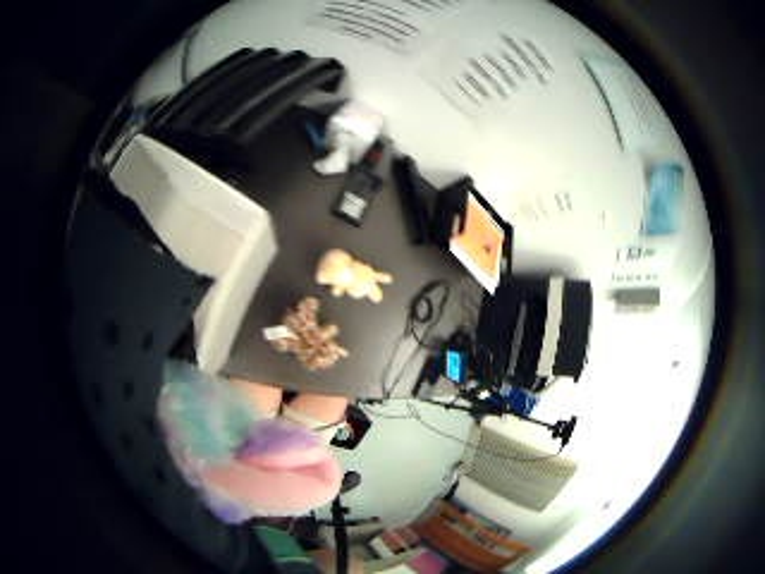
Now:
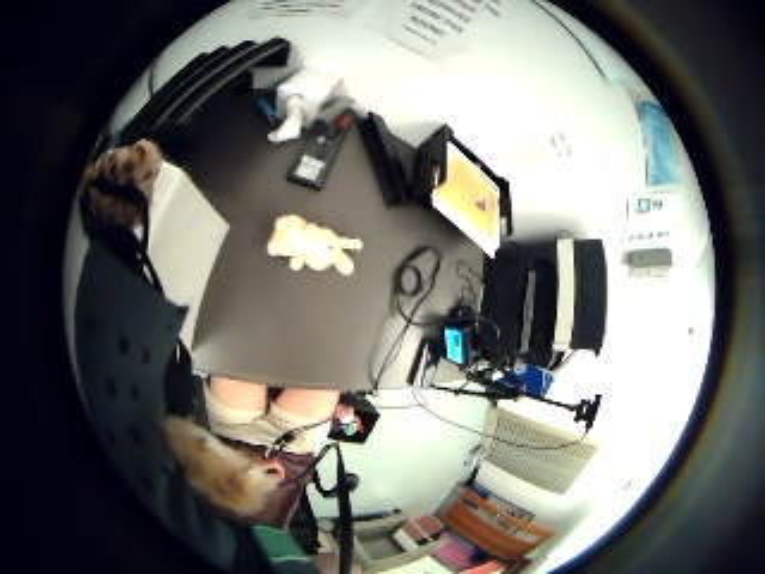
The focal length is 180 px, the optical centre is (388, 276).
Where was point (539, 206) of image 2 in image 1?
[535, 245]
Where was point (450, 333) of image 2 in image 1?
[451, 355]
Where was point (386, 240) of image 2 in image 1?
[408, 274]
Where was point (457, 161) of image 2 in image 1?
[473, 208]
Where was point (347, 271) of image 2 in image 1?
[377, 299]
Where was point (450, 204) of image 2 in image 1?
[463, 248]
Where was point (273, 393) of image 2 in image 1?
[287, 397]
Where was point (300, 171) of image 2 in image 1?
[344, 206]
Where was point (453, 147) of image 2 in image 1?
[471, 196]
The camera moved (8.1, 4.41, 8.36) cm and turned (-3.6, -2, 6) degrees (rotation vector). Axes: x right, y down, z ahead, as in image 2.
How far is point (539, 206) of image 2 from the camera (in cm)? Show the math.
In image 1: (535, 245)
Lens distortion: too large to triangulate
Estimated depth ~ 61.1 cm
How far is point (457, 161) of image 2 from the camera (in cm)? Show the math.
In image 1: (473, 208)
Lens distortion: too large to triangulate
Estimated depth ~ 46.6 cm
